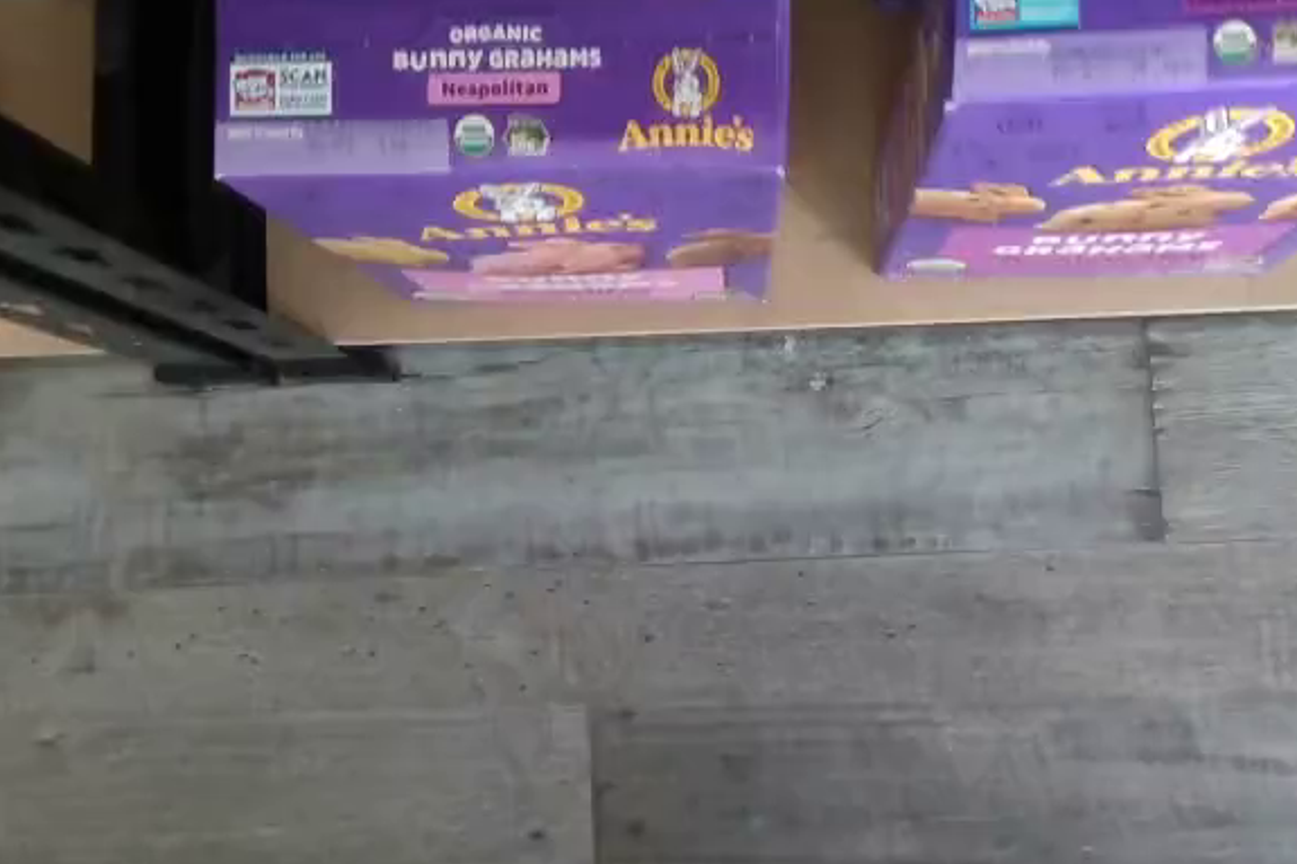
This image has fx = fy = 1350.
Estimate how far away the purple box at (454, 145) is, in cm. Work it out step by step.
True size: about 13.5 cm
Edges: (217, 145), (786, 145)
Apparent size = 786 - 217 = 569 px
Depth = focal length * true size / apparent size = 1350 * 13.5 / 569 = 32.0 cm
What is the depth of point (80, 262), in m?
0.373
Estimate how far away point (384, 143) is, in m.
0.322
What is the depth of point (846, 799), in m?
0.561
